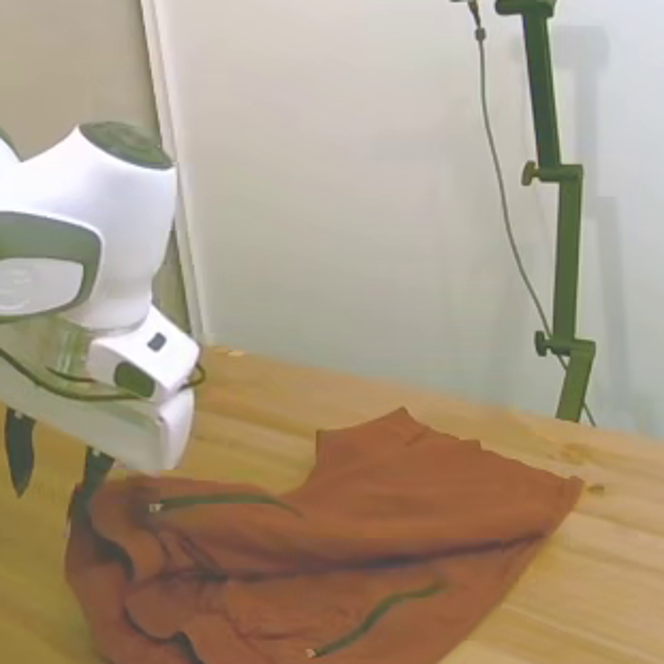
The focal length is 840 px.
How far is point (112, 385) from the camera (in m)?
0.613
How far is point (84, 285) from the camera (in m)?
0.542
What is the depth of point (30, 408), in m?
0.664
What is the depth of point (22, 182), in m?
0.520
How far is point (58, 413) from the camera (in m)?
0.655
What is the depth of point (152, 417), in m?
0.625
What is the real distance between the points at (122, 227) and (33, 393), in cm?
18.8
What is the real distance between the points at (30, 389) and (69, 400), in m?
0.034
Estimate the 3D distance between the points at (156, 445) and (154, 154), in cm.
22.7
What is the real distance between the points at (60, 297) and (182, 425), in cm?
15.1
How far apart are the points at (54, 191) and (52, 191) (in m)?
0.001
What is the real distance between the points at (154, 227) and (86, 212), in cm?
5.1
